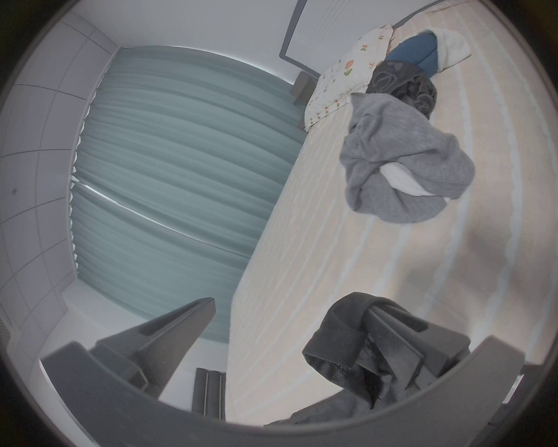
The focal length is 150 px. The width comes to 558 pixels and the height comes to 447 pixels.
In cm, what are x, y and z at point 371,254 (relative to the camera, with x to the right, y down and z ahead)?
(16.0, 5.2, 23.1)

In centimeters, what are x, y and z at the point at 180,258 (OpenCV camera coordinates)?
(-101.5, 35.8, 136.7)

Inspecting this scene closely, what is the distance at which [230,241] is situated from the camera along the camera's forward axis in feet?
4.673

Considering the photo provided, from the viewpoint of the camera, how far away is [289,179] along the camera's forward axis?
0.990m

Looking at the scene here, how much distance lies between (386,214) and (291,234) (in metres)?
0.395

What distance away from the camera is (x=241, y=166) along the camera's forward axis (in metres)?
1.243

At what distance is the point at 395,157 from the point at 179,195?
1.494m

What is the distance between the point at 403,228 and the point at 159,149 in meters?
1.659

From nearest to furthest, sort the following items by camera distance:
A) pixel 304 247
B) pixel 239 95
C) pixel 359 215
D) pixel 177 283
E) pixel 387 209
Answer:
pixel 387 209, pixel 359 215, pixel 304 247, pixel 239 95, pixel 177 283

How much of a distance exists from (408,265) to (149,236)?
1.838m

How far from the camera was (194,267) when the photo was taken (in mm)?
1427

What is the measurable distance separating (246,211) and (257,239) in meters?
0.298

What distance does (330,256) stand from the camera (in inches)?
12.94

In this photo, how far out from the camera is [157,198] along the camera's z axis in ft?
3.807

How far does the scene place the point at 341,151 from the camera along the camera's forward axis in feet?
0.967

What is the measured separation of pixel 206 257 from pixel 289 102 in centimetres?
171.5

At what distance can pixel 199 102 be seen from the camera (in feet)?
3.257

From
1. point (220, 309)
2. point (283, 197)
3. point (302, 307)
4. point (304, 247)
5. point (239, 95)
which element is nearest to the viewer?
point (302, 307)

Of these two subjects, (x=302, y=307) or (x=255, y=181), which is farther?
(x=255, y=181)

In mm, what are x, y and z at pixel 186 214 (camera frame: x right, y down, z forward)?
(-856, -86, 1266)

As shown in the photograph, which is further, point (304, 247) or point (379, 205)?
point (304, 247)

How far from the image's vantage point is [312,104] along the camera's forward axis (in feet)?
2.402

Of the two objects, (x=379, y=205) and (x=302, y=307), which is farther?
(x=302, y=307)
